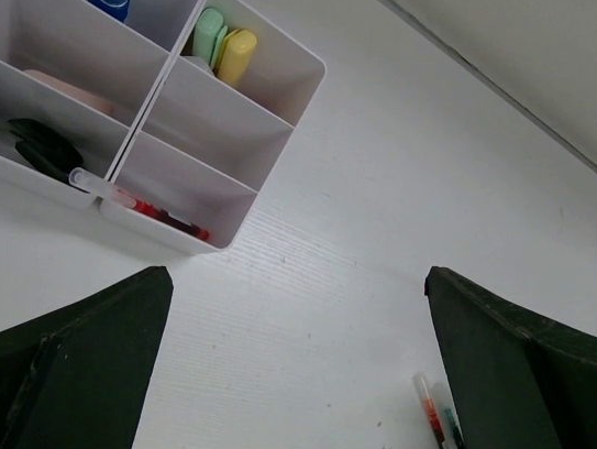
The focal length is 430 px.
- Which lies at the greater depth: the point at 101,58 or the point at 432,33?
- The point at 432,33, it's more distant.
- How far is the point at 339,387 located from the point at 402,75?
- Looks like 386 millimeters.
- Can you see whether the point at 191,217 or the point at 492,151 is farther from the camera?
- The point at 492,151.
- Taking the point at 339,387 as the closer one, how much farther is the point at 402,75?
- 108 millimeters farther.
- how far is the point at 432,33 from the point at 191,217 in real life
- approx 444 millimeters
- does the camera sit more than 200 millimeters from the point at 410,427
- yep
